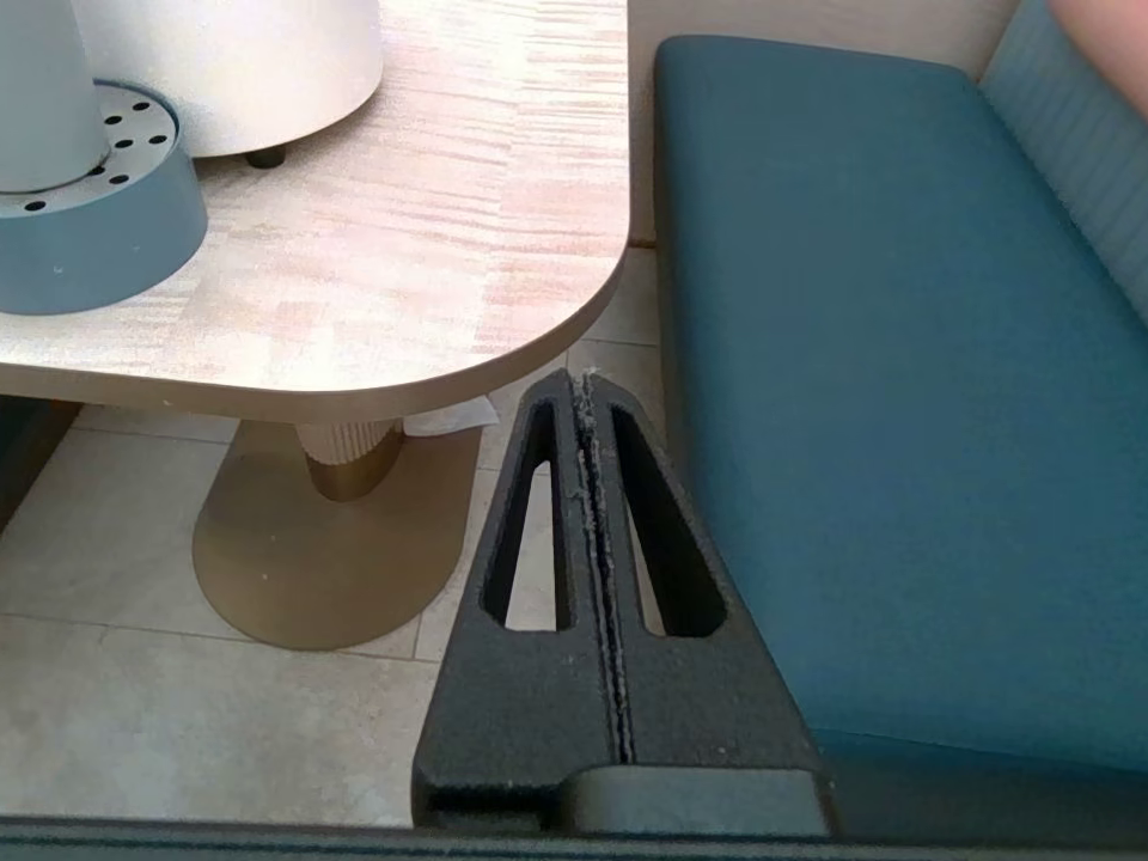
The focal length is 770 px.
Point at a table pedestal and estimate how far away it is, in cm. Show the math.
Location: (329, 530)
Edge pixels: (196, 524), (462, 544)
Span in the image = sqrt((462 - 196)**2 + (544 - 524)**2) = 267 px
Physical span ~ 38.6 cm
Depth = focal length * physical span / span in the image = 770 * 38.6 / 267 = 111.3 cm
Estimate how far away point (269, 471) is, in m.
1.167
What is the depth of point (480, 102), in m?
0.485
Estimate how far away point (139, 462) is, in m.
1.184
